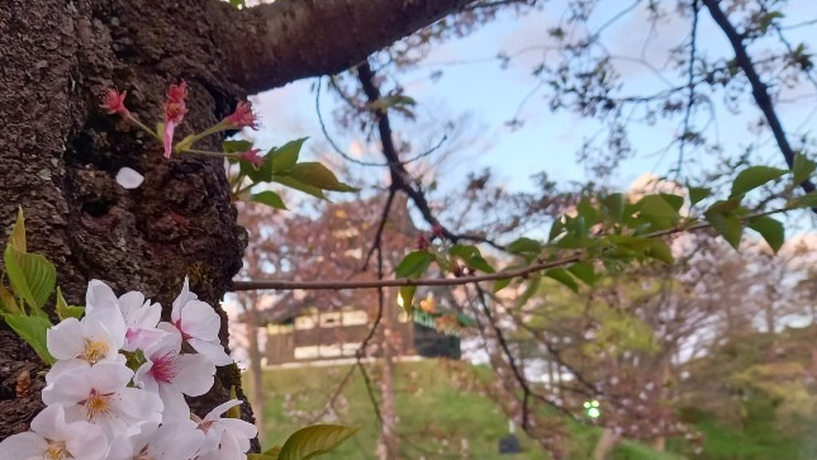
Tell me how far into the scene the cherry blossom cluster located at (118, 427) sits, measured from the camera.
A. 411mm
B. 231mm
B.
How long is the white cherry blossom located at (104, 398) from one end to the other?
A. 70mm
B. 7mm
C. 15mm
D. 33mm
D.
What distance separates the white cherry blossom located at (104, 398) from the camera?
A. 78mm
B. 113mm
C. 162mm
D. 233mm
D.
